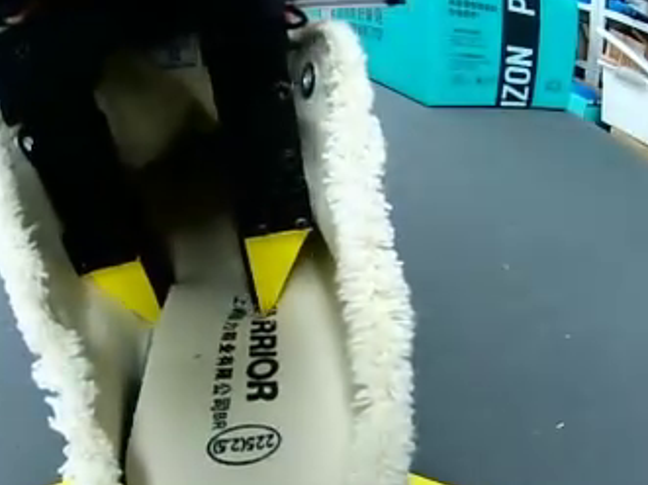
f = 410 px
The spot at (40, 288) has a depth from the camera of 8 centimetres.
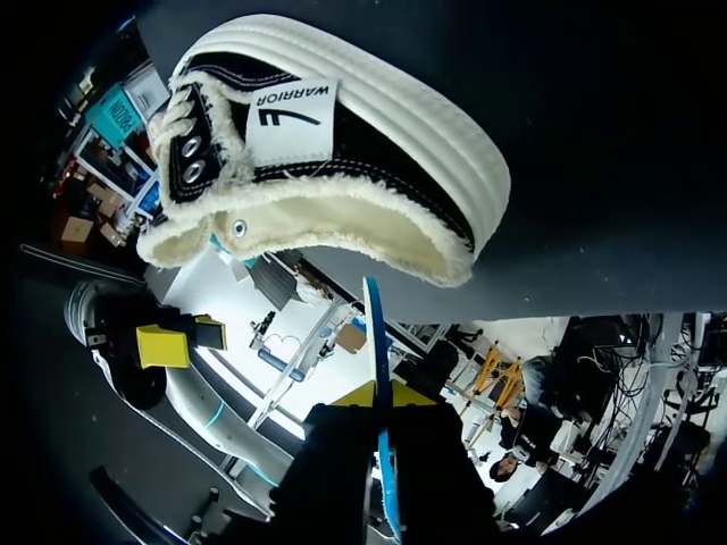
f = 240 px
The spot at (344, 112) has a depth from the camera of 6 centimetres.
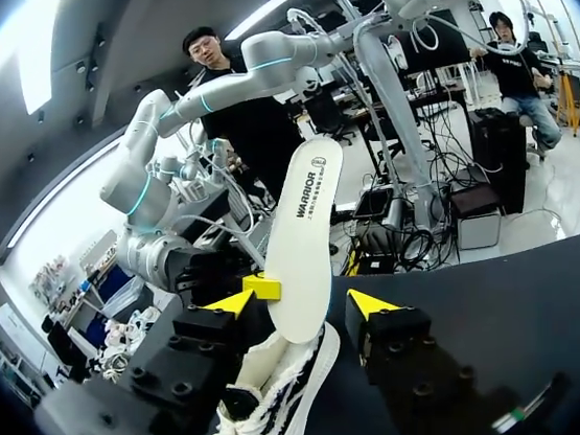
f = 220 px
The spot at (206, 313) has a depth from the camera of 8 centimetres.
